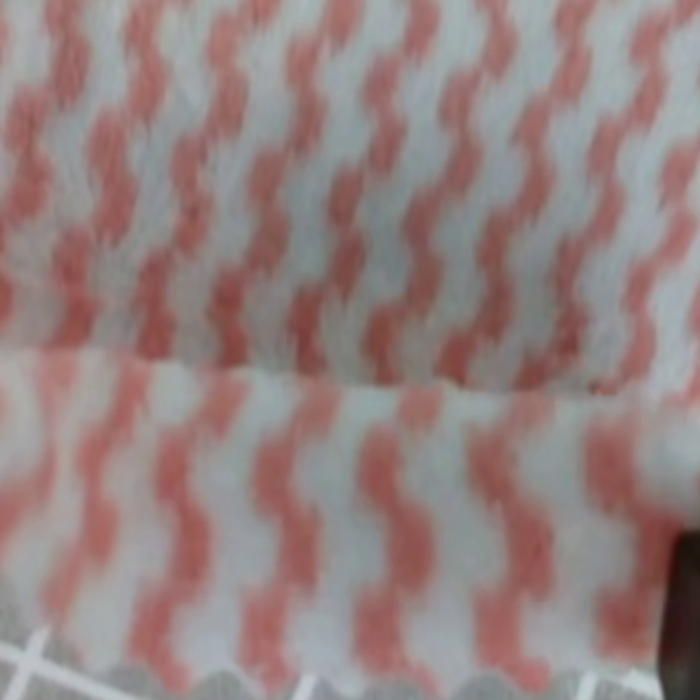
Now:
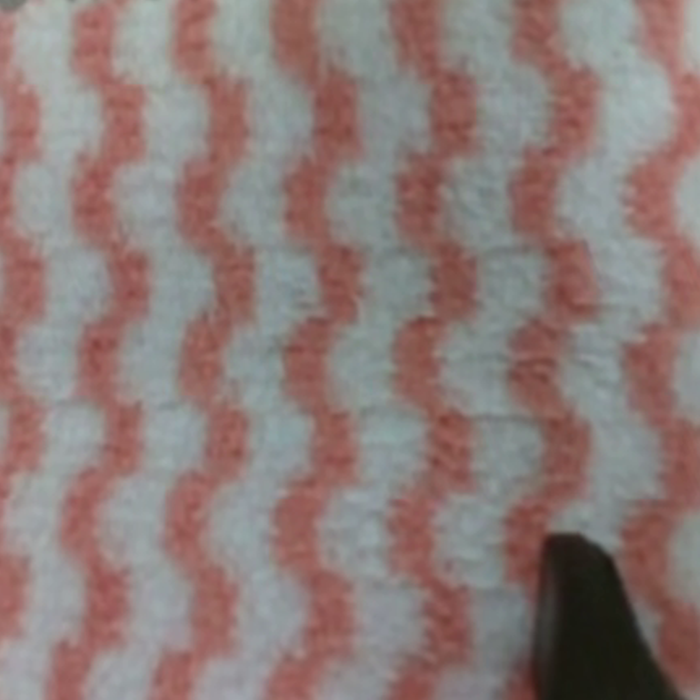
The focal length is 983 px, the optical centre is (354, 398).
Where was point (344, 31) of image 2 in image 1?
out of view
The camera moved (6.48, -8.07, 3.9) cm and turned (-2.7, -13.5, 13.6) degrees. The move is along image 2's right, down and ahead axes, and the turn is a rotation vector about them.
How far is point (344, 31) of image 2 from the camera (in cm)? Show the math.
Same point in image 1: out of view, so can't triangulate
Depth ≈ 13.0 cm
